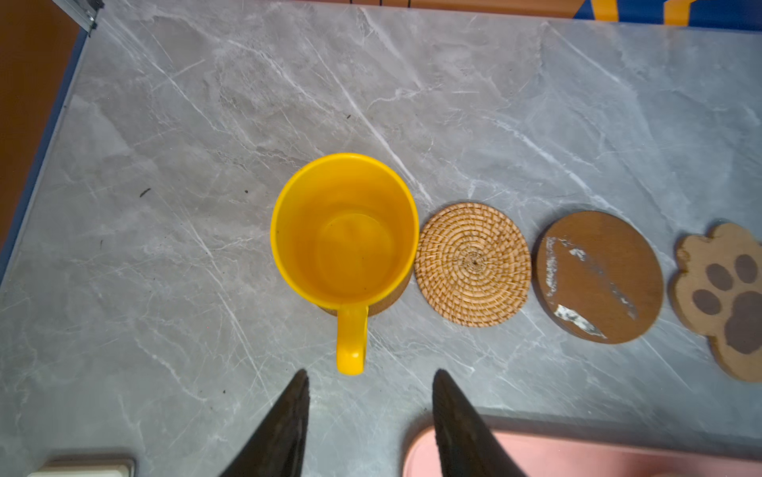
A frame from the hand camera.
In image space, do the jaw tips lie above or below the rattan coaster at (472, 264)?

below

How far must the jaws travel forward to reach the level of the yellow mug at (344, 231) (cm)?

15.6

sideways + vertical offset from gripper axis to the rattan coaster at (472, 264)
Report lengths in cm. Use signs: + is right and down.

[9.5, 4.6]

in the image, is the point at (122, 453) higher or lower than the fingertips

lower

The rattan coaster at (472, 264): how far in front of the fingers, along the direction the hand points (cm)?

14.4

